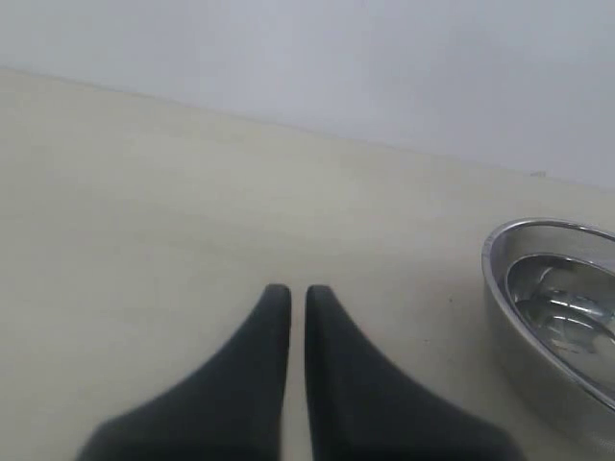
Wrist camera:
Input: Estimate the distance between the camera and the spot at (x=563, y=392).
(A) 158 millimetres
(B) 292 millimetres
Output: (B) 292 millimetres
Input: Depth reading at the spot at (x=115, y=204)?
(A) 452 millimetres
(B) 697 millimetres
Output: (A) 452 millimetres
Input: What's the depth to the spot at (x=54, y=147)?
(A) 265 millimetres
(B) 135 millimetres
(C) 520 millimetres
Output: (C) 520 millimetres
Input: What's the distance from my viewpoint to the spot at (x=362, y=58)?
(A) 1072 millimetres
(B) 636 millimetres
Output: (B) 636 millimetres
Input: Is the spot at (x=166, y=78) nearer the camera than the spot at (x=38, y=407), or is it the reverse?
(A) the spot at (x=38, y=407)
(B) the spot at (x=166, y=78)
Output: (A) the spot at (x=38, y=407)
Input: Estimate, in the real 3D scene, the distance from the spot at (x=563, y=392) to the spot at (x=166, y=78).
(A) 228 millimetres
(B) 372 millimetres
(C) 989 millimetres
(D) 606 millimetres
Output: (D) 606 millimetres
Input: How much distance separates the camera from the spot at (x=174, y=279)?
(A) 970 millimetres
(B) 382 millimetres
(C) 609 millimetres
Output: (B) 382 millimetres
